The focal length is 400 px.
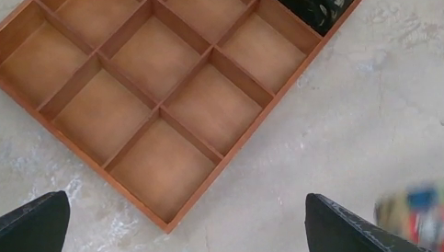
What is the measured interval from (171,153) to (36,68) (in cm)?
17.1

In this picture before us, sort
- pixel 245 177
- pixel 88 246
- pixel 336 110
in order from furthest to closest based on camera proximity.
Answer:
1. pixel 336 110
2. pixel 245 177
3. pixel 88 246

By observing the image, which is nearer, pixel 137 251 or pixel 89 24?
pixel 137 251

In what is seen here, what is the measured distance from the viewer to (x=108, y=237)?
0.402m

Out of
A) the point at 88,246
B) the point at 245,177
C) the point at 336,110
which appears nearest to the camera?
the point at 88,246

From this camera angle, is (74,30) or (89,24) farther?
(89,24)

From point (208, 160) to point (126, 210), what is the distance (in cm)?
10.1

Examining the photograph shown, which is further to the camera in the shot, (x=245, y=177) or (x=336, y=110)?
(x=336, y=110)

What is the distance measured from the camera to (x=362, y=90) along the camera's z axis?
47.6 centimetres

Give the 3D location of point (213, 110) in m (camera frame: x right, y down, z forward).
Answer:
(-0.011, -0.018, 0.441)

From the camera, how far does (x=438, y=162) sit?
472mm

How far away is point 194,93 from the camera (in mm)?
442

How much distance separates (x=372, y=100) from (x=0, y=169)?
1.382ft

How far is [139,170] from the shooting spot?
0.417 meters

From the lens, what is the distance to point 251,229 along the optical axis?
1.394ft

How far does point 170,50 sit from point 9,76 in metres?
0.174

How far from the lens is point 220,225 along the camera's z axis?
0.421 metres

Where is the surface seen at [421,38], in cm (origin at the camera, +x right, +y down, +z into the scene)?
(24.6, -10.8, 50.2)

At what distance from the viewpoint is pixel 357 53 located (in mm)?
485

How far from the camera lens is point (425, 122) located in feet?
1.573

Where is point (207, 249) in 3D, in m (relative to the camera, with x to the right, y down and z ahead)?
(-0.016, 0.129, 0.414)

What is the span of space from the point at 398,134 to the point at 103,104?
13.35 inches

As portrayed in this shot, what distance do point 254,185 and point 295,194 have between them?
4.6 centimetres
